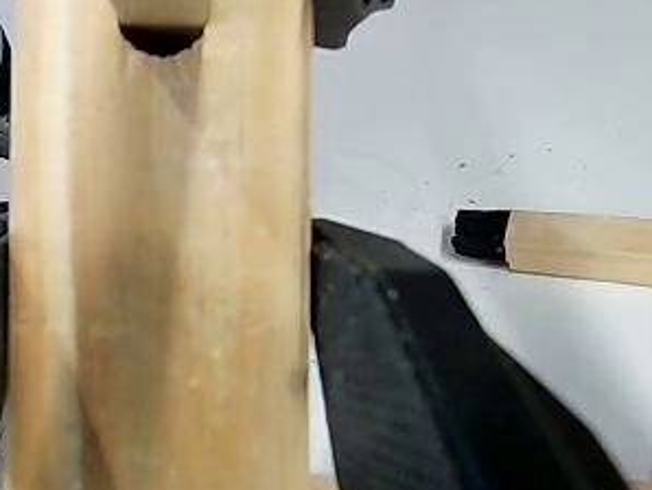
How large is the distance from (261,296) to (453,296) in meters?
0.023

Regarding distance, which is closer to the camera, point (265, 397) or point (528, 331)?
point (265, 397)

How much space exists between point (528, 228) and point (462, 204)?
6.8 cm

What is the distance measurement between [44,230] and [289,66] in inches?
1.51

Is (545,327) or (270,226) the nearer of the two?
(270,226)

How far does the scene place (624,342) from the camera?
365mm

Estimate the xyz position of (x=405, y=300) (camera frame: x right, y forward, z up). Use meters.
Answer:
(0.008, 0.076, -0.006)

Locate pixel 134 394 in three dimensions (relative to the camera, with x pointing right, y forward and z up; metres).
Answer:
(-0.024, 0.083, -0.019)

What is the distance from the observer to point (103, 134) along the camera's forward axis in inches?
3.13

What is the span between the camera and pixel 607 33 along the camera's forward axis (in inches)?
24.35

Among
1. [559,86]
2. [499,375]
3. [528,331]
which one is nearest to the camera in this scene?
[499,375]

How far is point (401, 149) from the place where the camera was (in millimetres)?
531

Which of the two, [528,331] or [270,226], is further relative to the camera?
[528,331]

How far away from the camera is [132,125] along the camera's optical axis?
0.261 feet

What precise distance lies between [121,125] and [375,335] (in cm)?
3.9

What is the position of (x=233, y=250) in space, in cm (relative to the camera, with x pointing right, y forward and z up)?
(-1.2, 8.3, -0.1)

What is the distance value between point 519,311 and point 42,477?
0.335 m

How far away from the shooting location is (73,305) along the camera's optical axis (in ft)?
0.266

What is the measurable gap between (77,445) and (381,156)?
0.464 meters

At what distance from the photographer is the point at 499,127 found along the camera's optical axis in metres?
0.533

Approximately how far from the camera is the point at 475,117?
21.64 inches

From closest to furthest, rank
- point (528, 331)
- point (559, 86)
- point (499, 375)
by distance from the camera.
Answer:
point (499, 375) → point (528, 331) → point (559, 86)

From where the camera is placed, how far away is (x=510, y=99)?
561mm
